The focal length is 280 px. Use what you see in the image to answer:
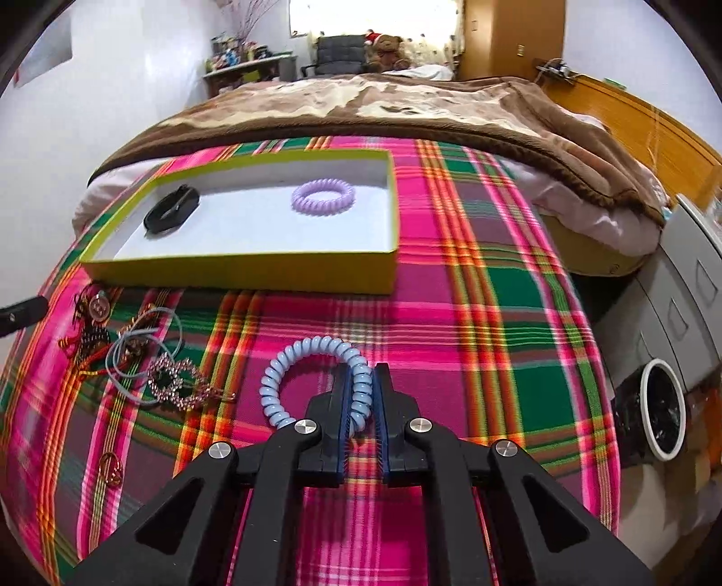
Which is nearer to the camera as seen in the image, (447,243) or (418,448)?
(418,448)

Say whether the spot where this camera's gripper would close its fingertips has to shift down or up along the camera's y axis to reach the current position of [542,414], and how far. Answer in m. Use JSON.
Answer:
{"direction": "down", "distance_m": 0.022}

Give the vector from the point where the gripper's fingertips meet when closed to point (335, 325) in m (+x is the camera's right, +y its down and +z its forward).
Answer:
(-0.014, -0.024, 0.023)

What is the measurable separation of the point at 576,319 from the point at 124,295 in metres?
0.346

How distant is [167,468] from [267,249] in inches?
6.17

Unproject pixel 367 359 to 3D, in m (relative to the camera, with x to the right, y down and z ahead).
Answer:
(0.004, 0.028, 0.139)

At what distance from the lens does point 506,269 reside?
0.176 m

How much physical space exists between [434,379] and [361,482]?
6.1 centimetres

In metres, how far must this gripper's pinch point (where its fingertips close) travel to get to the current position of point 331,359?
0.020

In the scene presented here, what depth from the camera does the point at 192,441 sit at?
0.109 meters

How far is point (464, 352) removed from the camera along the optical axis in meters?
0.140

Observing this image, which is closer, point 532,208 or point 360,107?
point 532,208

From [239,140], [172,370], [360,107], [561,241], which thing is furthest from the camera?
[360,107]

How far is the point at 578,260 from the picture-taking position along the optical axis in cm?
53.0

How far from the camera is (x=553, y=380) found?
0.125 meters

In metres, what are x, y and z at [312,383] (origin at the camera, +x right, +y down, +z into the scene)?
(-0.022, 0.040, 0.131)

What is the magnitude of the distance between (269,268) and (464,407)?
0.126 m

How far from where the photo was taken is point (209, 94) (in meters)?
1.649

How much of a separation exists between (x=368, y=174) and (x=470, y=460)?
0.809 ft

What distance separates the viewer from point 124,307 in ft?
0.530

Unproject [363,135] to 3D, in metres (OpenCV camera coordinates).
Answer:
(0.008, -0.301, 0.436)

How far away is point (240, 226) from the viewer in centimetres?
21.0

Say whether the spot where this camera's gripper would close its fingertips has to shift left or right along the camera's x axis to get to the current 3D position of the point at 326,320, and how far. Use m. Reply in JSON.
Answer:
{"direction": "left", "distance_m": 0.019}

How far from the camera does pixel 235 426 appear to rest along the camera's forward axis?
0.116 m

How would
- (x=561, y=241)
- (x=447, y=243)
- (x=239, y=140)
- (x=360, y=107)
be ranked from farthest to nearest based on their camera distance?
(x=360, y=107) > (x=561, y=241) > (x=239, y=140) > (x=447, y=243)

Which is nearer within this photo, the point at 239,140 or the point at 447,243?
the point at 447,243

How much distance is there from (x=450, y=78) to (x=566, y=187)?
201.1cm
